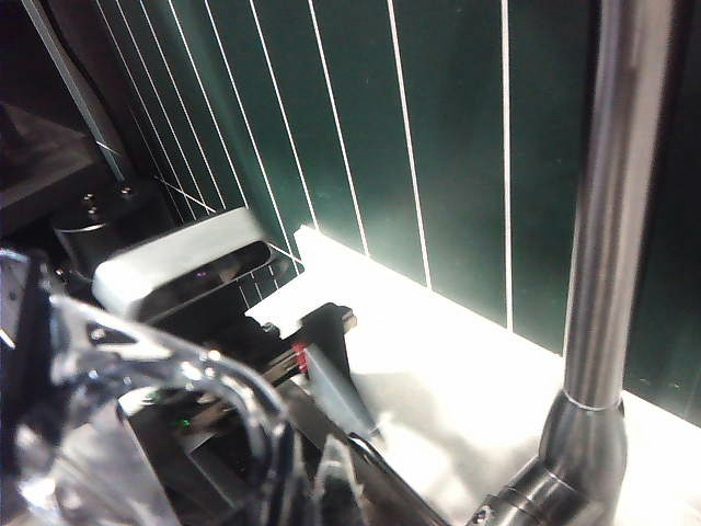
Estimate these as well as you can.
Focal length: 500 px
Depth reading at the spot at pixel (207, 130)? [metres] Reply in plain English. Approximately 0.607 meters.
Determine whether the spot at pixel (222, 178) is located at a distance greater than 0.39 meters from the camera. yes
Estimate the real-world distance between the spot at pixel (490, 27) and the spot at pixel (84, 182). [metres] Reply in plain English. Looks like 0.937 meters.
